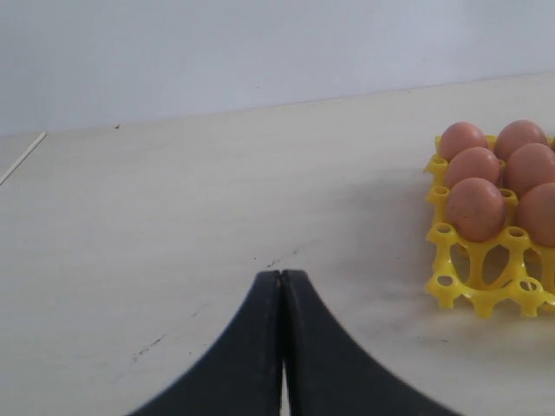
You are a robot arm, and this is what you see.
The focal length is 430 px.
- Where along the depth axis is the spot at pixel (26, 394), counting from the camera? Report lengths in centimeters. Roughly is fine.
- 29 centimeters
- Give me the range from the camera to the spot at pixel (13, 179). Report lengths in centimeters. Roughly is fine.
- 56 centimeters
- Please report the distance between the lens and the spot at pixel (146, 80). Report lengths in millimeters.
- 642 millimeters
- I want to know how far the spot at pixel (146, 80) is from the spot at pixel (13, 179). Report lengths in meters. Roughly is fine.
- 0.23 meters
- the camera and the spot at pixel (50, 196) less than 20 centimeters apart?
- No
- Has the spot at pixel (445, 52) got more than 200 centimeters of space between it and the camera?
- No
